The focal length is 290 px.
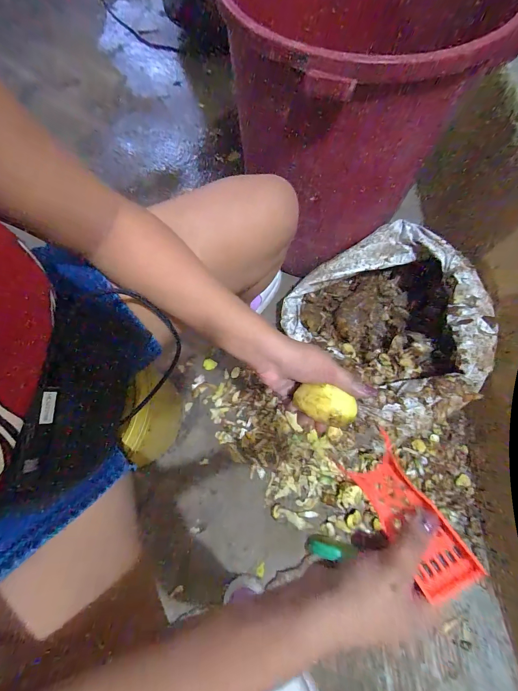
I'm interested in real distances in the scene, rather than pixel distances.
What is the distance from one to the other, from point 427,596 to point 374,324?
0.641m

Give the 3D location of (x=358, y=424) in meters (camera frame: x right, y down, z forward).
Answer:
(0.221, 0.174, 0.652)

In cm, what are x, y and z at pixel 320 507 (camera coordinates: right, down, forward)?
(13.7, 36.2, 65.6)

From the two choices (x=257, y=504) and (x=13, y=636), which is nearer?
(x=13, y=636)

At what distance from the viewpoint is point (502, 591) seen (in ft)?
1.912

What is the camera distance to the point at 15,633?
228 millimetres

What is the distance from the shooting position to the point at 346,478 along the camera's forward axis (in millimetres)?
660

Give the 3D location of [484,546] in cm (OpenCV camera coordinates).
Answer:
(46.8, 41.7, 60.9)

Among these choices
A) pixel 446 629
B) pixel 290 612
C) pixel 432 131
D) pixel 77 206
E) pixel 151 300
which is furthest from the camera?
pixel 446 629

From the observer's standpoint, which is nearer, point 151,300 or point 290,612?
point 290,612

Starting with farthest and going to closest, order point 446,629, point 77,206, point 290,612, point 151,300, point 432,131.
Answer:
point 446,629, point 432,131, point 151,300, point 77,206, point 290,612

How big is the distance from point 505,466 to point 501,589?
23.4cm

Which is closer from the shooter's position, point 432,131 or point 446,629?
point 432,131

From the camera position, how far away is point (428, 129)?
1.573 ft

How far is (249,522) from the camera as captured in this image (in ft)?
2.151

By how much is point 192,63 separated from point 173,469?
2.472 feet

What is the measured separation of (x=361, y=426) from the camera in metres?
0.650

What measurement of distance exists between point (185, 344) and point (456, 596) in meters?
0.803

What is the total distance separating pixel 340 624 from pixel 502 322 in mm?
662

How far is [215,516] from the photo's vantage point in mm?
663

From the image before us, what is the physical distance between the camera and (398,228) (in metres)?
0.635

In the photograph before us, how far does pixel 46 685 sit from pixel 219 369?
0.586 metres

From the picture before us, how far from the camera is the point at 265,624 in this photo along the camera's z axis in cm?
20.6
